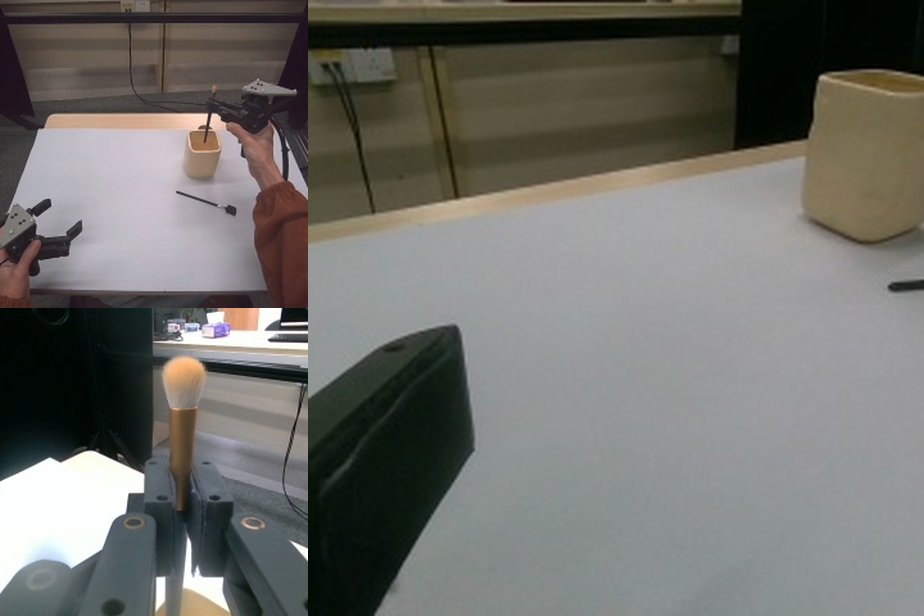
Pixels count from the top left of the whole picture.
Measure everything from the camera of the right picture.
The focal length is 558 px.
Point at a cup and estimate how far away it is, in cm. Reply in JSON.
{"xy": [881, 155], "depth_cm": 37.9}
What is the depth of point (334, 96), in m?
1.223
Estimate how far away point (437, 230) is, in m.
0.409
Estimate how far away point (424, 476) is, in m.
0.075
